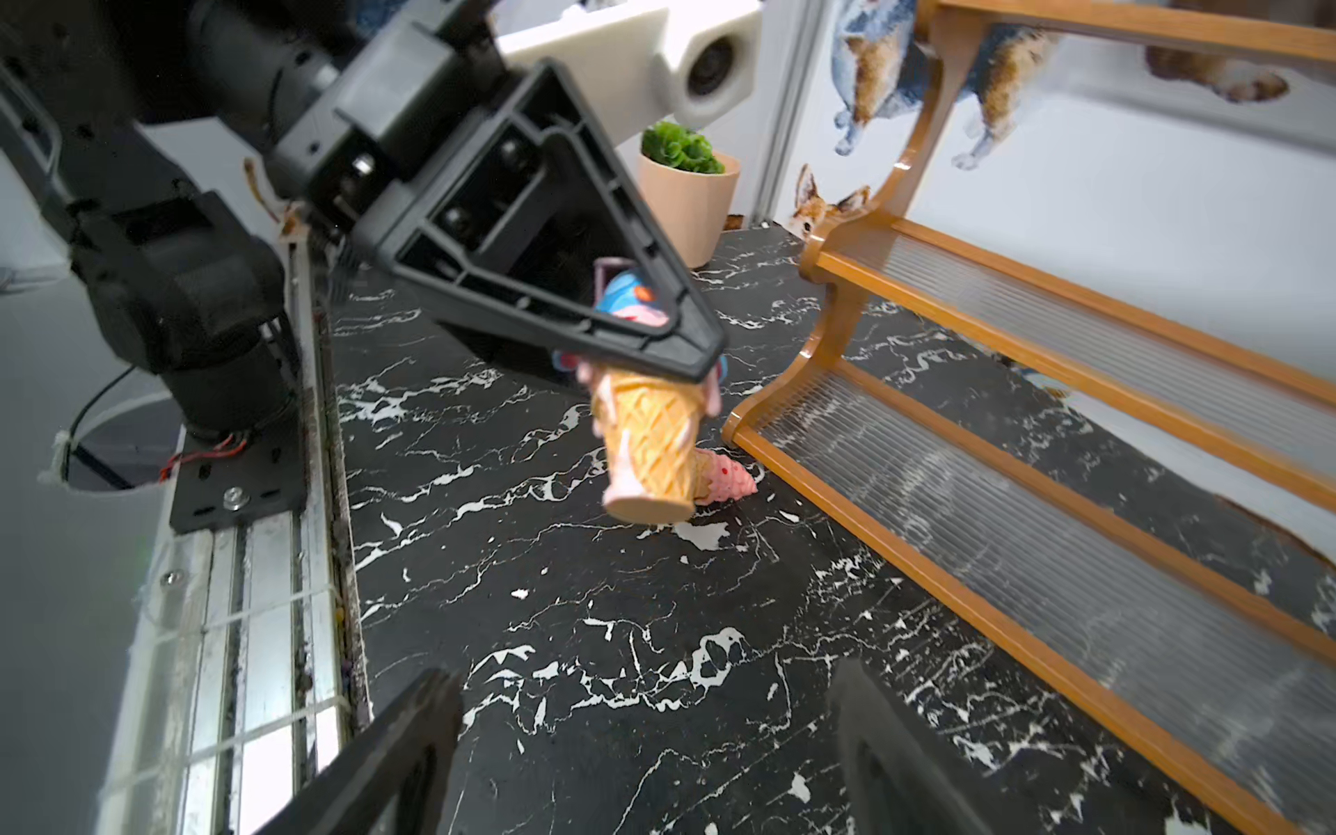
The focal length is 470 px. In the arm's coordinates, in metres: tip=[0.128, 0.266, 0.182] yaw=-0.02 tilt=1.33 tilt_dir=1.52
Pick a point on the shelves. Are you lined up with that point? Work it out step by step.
Shelves: pixel (940, 581)
Spot straight below the gripper: below the image
Error right in the image ≈ 0.210 m
Error up in the image ≈ 0.135 m
Image right, in the arm's axes = (cos(yaw), sin(yaw)) = (cos(-0.02), sin(-0.02)) = (1.000, -0.020)
Image up, in the arm's axes = (-sin(yaw), cos(yaw)) = (0.020, 1.000)
Move = error right × image right + error up × image up = 0.210 × (1.000, -0.020) + 0.135 × (0.020, 1.000) = (0.213, 0.131) m
Target = tip + move = (0.128, 0.266) + (0.213, 0.131) = (0.341, 0.397) m
Length of the move = √(0.213² + 0.131²) = 0.250 m
Lined up (within 0.02 m)? 0.250 ≥ 0.02, so no
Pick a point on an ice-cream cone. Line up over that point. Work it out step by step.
Ice-cream cone: pixel (650, 449)
Spot straight below the gripper: below the image
Error right in the image ≈ -0.004 m
Error up in the image ≈ 0.042 m
Image right, in the arm's axes = (cos(yaw), sin(yaw)) = (cos(-0.02), sin(-0.02)) = (1.000, -0.020)
Image up, in the arm's axes = (-sin(yaw), cos(yaw)) = (0.020, 1.000)
Move = error right × image right + error up × image up = -0.004 × (1.000, -0.020) + 0.042 × (0.020, 1.000) = (-0.003, 0.042) m
Target = tip + move = (0.128, 0.266) + (-0.003, 0.042) = (0.125, 0.308) m
Length of the move = √((-0.003)² + 0.042²) = 0.042 m
Lined up already (within 0.02 m)? 0.042 ≥ 0.02, so no
